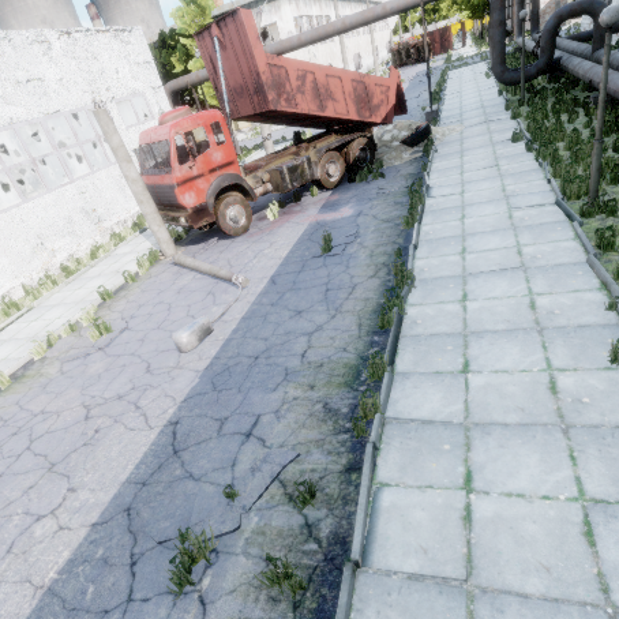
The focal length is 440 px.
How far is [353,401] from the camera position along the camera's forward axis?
6136 mm

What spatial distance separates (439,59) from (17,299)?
6151cm

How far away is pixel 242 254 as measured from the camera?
1309 centimetres

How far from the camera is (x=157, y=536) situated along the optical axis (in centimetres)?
476

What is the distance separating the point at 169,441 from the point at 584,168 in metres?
11.6

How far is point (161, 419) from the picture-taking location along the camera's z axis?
6835 mm

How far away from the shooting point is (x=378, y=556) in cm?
405

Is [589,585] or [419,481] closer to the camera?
[589,585]

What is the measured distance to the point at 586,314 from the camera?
665cm

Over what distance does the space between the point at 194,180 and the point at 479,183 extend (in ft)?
27.0

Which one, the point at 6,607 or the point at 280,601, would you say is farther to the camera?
the point at 6,607

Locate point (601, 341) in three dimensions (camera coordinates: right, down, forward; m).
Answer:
(3.88, 0.46, 6.06)

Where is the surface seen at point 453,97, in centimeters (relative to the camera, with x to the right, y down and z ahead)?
(864, -1271, 2859)

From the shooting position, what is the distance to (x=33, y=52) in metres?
17.1

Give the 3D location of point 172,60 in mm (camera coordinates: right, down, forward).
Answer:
(-8884, -15775, 29137)

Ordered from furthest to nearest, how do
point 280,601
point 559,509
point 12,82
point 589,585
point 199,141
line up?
point 199,141 > point 12,82 > point 559,509 > point 280,601 > point 589,585

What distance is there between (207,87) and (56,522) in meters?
28.3

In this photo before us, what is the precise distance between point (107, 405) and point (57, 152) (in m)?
14.4

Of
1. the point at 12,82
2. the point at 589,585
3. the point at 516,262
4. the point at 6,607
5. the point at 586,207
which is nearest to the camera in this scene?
the point at 589,585

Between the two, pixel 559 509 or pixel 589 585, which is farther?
pixel 559 509

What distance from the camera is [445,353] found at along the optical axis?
661cm

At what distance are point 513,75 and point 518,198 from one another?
1329 cm

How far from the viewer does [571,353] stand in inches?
235
